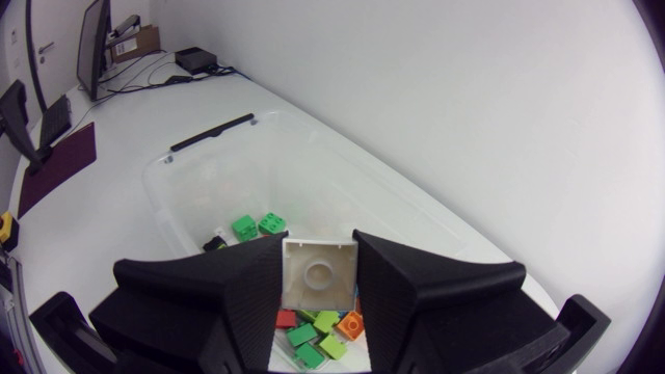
### Could you estimate how far pixel (294, 85) is from the camera, in inches? A rough figure will do.
Depth: 25 inches.

### Depth-wise, which is further back, the white square duplo brick at (319, 272) or pixel (328, 165)?
Pixel (328, 165) is deeper.

### How far is pixel (409, 122) from the white square duplo brick at (319, 272), in inches? A rough figure will do.
Roughly 17 inches.

